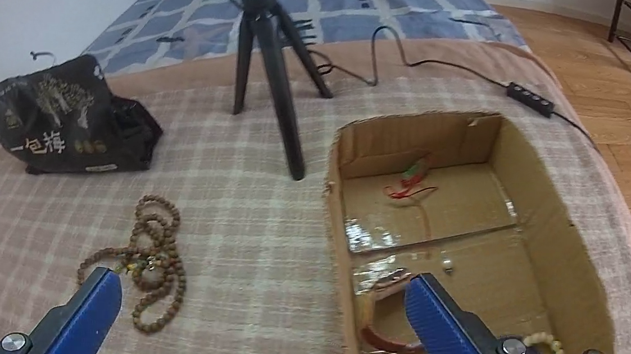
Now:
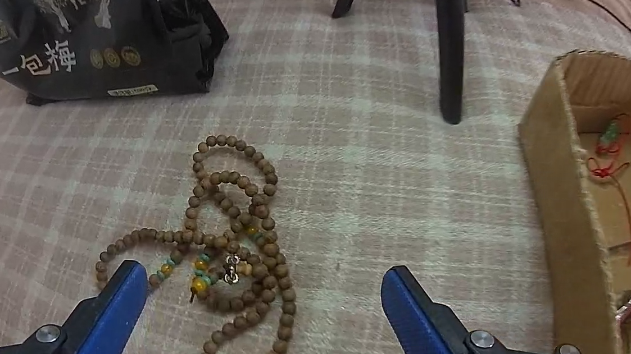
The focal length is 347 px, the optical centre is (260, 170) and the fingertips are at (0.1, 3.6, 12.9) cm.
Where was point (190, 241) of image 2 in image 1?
[131, 253]
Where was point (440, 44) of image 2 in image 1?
[280, 131]
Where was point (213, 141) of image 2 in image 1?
[147, 198]
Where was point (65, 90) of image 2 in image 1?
[56, 165]
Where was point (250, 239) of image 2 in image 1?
[164, 251]
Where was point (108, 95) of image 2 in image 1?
[85, 170]
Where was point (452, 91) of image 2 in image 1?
[292, 160]
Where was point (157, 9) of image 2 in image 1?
[114, 118]
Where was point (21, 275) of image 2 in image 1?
[26, 283]
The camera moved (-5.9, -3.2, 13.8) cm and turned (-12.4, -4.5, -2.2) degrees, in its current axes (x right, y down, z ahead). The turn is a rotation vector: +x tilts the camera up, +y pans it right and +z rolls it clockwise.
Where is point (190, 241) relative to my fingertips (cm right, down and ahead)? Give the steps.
Match in image 1: (131, 253)
Lens distortion: too large to triangulate
Estimated depth ≈ 17.4 cm
Right of the camera ≈ -3.6 cm
Down from the camera ≈ 3.7 cm
Offset = (right, down, depth) - fingertips = (-3.6, 3.7, 17.4) - (0.1, 3.6, 12.9) = (-3.7, 0.1, 4.5) cm
Between the fingers? no
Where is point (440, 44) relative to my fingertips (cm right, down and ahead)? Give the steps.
Match in image 1: (280, 131)
Lens distortion: too large to triangulate
Estimated depth ≈ 17.6 cm
Right of the camera ≈ 10.7 cm
Down from the camera ≈ -7.5 cm
Offset = (right, down, depth) - fingertips = (10.7, -7.5, 17.6) - (0.1, 3.6, 12.9) = (10.6, -11.1, 4.7) cm
Between the fingers? no
